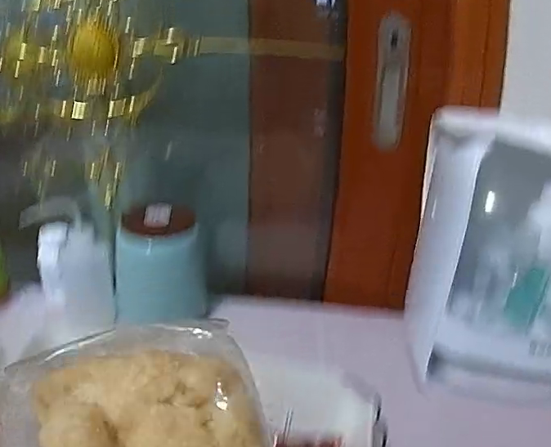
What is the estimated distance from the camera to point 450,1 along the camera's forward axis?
522 mm

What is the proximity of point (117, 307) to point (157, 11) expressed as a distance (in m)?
0.371

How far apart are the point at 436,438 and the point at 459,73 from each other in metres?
0.403

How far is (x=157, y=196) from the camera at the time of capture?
65.5cm

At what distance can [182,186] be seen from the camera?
0.653 m

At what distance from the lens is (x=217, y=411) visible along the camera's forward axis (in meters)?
0.103

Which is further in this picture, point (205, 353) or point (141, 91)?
point (141, 91)

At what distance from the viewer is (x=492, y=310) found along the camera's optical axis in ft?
1.585

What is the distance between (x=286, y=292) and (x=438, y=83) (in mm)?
362

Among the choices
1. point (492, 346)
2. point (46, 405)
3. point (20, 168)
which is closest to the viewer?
point (46, 405)

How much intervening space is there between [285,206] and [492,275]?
290mm

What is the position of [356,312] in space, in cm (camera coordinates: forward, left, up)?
(66.6, -11.1, -11.5)

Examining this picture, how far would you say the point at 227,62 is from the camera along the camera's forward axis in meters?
0.587

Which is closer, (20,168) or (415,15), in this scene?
(415,15)

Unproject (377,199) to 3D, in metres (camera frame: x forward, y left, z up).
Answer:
(0.635, -0.130, 0.034)

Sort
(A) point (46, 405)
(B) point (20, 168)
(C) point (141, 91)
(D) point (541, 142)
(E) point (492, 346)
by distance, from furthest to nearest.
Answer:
1. (B) point (20, 168)
2. (C) point (141, 91)
3. (E) point (492, 346)
4. (D) point (541, 142)
5. (A) point (46, 405)

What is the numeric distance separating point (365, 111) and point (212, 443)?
0.544m

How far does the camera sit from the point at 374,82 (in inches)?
22.72

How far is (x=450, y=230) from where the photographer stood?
1.505ft

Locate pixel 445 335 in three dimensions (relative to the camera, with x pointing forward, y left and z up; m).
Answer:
(0.478, -0.175, -0.102)

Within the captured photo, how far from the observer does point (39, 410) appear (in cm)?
9.6

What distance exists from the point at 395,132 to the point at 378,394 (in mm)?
307

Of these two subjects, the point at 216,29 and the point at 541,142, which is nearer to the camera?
the point at 541,142
